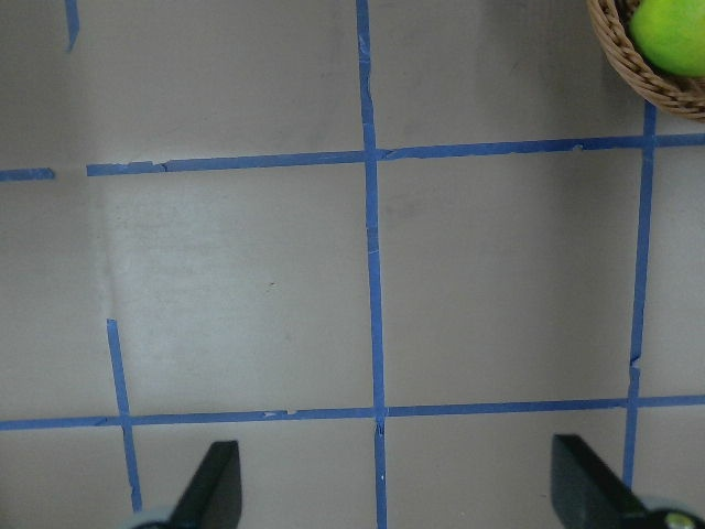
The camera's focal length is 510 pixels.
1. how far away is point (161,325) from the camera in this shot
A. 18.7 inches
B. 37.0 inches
A
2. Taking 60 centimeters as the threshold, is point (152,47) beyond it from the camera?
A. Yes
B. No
B
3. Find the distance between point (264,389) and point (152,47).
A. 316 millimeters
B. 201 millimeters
A
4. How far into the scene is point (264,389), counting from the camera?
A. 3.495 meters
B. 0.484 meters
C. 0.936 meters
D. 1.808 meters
B
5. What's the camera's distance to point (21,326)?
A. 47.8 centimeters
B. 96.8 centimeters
A
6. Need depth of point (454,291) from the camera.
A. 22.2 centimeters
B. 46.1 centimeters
B
